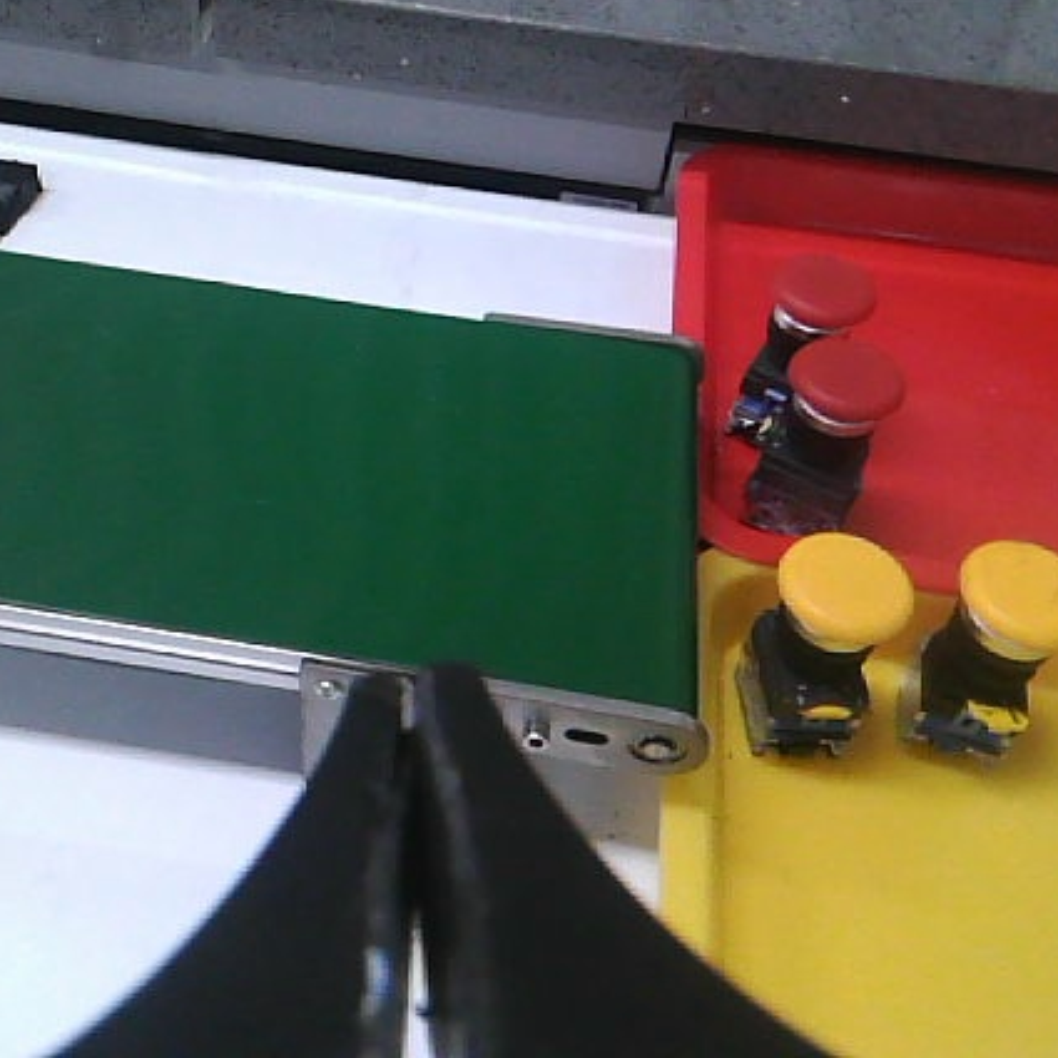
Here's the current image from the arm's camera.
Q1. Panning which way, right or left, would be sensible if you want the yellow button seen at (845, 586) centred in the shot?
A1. Right

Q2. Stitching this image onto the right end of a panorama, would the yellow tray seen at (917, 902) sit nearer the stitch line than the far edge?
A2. No

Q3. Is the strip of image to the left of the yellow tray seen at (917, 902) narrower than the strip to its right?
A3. No

